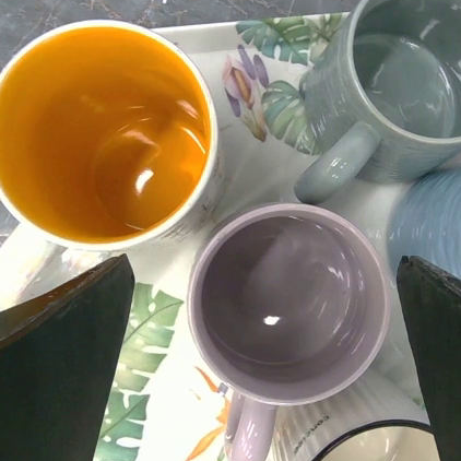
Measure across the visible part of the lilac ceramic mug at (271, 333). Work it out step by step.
Physical size ≈ 8.7 cm
Edges: (201, 355), (387, 299)
Size in pixels = √((387 − 201)² + (355 − 299)²) = 194 px
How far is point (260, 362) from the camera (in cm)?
28.1
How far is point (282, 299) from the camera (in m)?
0.29
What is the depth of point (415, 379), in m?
0.30
